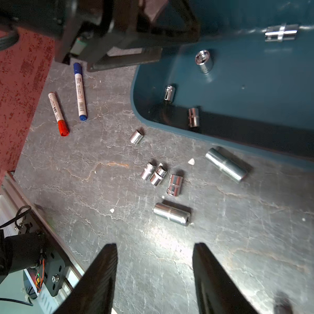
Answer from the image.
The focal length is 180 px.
How far ahead along the tool axis is the red marker near x=58, y=114 from the TCP in inches? Digits only.
14
Please estimate how far the blue marker near x=79, y=90 lies ahead of the gripper tips along its pointing axis. Report lengths in inches. Digits only.
14
Gripper-to-blue marker near x=79, y=90 alignment offset, please. Report lengths in inches.
left 7, then up 1
What lateral offset separates the red marker near x=58, y=114 from the gripper's fingertips in inches?
left 9
